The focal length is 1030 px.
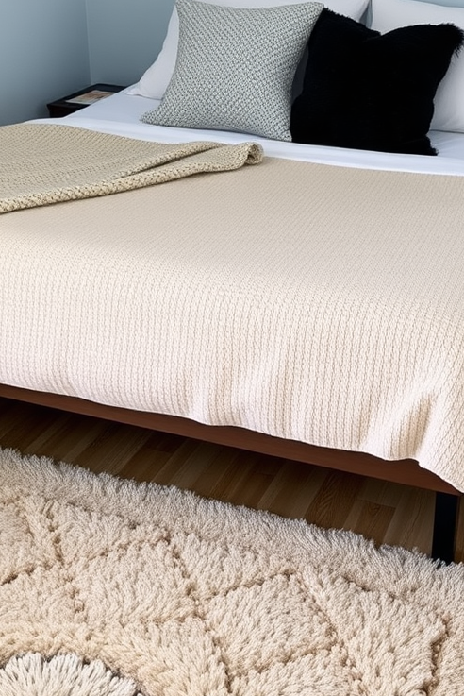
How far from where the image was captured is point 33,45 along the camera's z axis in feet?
11.8

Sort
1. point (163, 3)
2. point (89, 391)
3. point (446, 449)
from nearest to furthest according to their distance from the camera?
point (446, 449), point (89, 391), point (163, 3)

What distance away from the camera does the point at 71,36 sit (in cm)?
379

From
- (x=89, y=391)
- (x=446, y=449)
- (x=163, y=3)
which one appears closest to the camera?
(x=446, y=449)

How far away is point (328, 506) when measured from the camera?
231cm

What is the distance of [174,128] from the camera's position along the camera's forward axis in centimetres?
306

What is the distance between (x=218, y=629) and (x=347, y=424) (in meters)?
0.43

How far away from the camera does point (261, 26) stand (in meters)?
3.07

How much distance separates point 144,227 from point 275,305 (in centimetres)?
44

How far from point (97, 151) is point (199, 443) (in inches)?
33.3

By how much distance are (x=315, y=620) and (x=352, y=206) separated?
0.95 m

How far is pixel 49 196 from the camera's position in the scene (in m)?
2.38

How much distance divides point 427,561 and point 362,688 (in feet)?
1.19

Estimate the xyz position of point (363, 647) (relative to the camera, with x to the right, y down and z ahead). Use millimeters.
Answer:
(235, 523, 1886)

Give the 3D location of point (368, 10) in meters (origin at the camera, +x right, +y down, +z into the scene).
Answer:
(0.45, -1.12, 3.30)

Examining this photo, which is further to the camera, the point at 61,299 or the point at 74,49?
the point at 74,49

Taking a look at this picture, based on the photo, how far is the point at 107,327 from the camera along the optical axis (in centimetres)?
210

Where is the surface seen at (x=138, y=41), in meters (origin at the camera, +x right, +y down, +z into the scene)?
(-0.36, -1.16, 3.82)

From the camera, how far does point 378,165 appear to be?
274 cm

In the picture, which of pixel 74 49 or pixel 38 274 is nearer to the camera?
pixel 38 274

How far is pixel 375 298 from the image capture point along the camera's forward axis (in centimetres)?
193

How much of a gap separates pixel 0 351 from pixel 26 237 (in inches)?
9.7

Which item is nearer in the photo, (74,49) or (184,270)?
(184,270)
